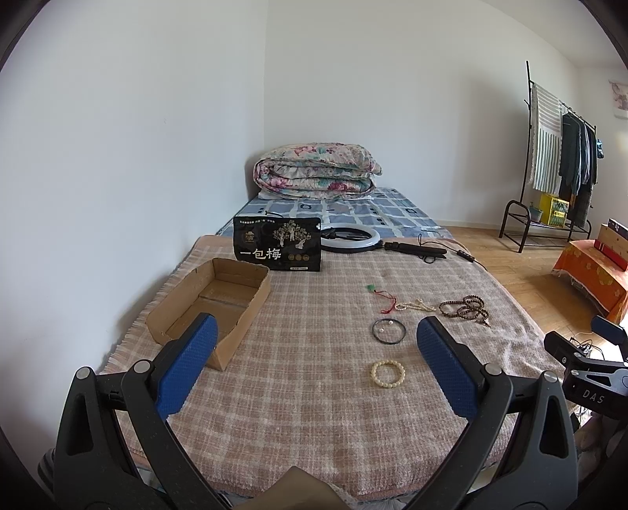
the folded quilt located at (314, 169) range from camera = 1360 mm
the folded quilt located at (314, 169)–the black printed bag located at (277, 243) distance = 853 mm
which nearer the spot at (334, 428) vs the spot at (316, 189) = the spot at (334, 428)
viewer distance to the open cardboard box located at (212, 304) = 500 mm
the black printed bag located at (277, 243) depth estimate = 638 mm
